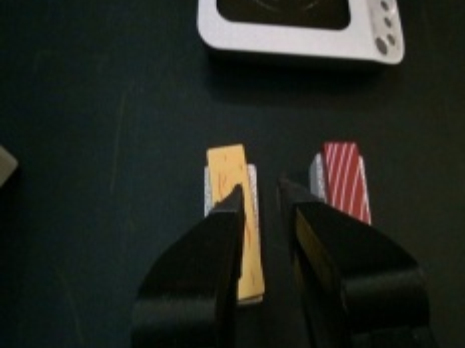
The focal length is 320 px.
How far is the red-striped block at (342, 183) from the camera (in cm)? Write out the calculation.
True span ≈ 4.0 cm
Opposite edges: (309, 183), (365, 183)
Span in the image = 365 - 309 = 56 px
Distance from the camera = focal length * true span / span in the image = 320 * 4.0 / 56 = 22.9 cm
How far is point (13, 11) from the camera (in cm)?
26.1
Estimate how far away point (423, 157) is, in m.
0.258
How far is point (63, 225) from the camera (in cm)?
21.4
